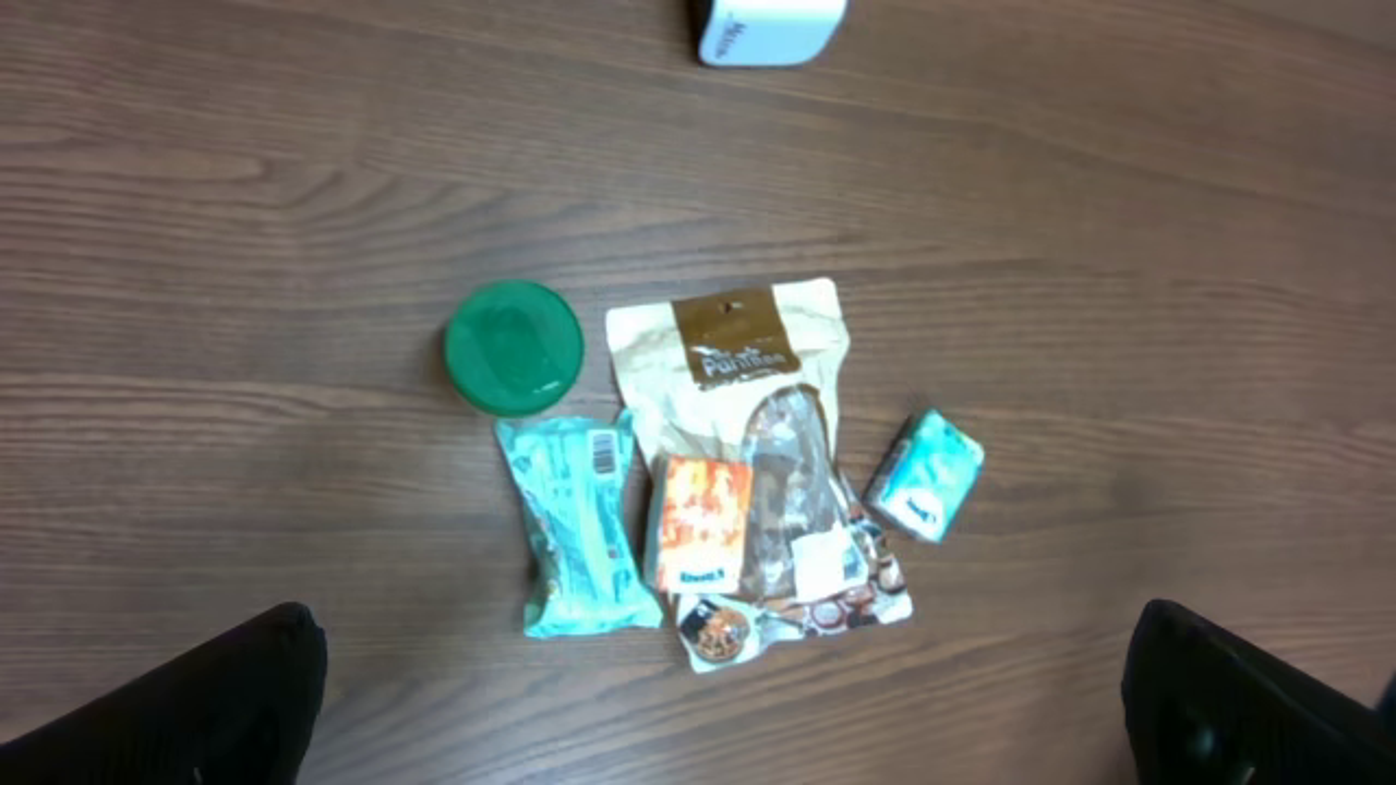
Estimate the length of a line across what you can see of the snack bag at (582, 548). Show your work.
Actual span ≈ 12.2 cm
Edge pixels: (563, 418), (596, 634)
Span in the image = √((596 − 563)² + (634 − 418)²) = 219 px
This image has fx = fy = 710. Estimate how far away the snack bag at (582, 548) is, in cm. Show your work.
Distance from the camera = focal length × actual span / span in the image = 710 × 12.2 / 219 = 39.6 cm
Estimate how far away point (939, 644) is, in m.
0.494
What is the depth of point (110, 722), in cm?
6.3
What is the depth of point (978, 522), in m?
0.512
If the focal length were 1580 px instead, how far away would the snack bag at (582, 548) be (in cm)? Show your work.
Distance from the camera = focal length × actual span / span in the image = 1580 × 12.2 / 219 = 88.0 cm
